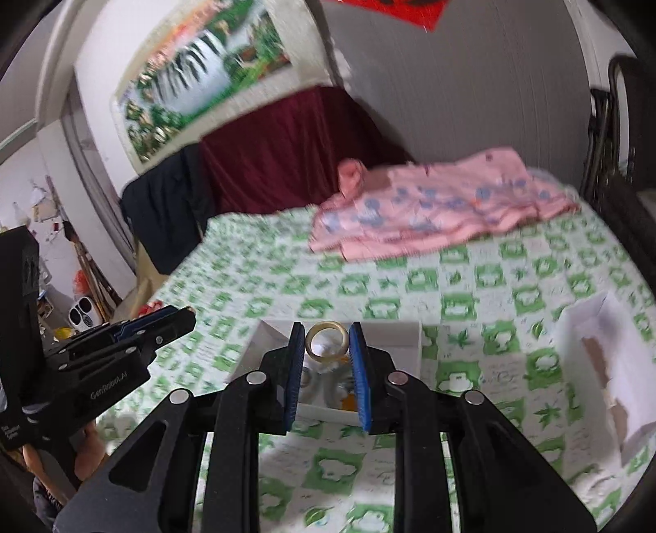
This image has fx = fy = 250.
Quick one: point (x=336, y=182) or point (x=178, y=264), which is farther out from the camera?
Point (x=178, y=264).
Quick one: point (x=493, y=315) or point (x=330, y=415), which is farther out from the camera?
Point (x=493, y=315).
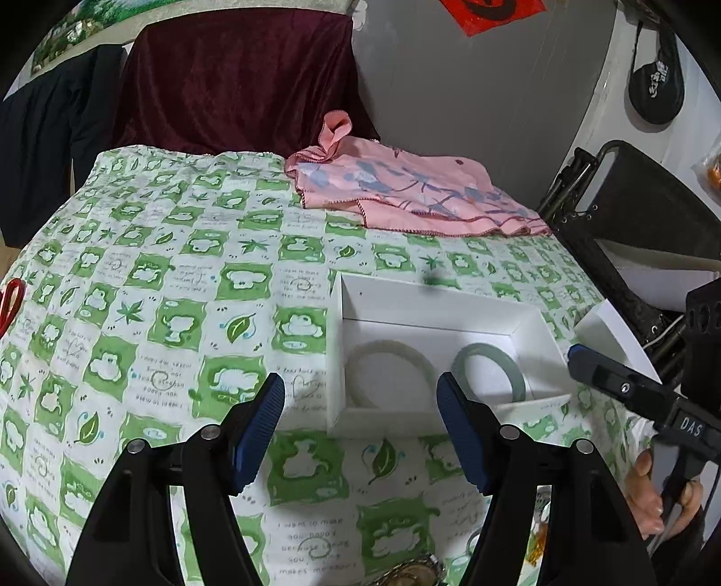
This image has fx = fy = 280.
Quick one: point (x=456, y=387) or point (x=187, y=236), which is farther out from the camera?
Point (x=187, y=236).
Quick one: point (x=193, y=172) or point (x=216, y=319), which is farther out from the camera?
Point (x=193, y=172).
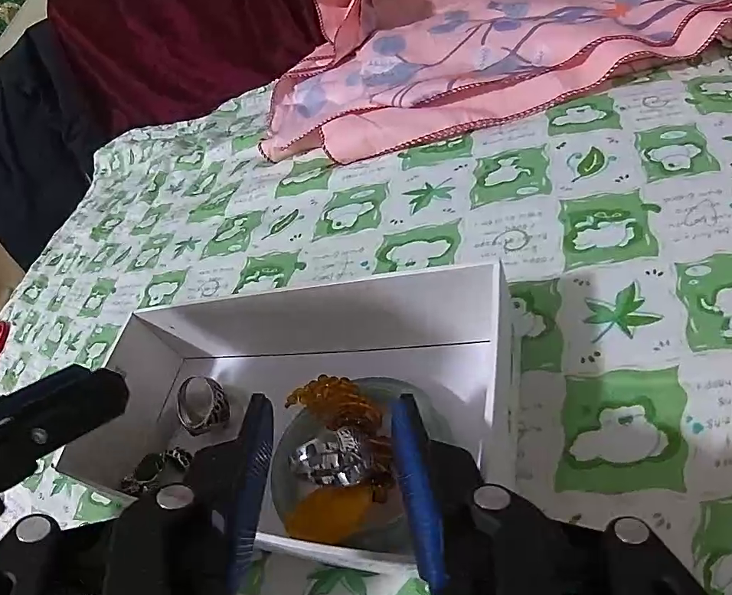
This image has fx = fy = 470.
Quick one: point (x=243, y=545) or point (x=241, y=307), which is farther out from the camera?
Point (x=241, y=307).
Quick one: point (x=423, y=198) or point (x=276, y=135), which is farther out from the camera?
Point (x=276, y=135).
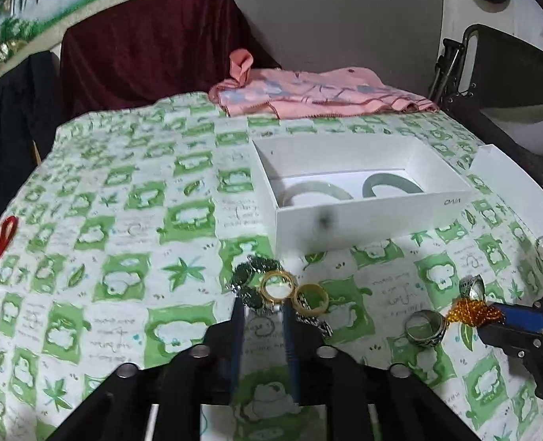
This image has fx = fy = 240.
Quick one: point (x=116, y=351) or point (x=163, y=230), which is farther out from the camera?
Point (x=163, y=230).
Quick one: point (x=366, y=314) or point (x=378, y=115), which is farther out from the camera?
Point (x=378, y=115).
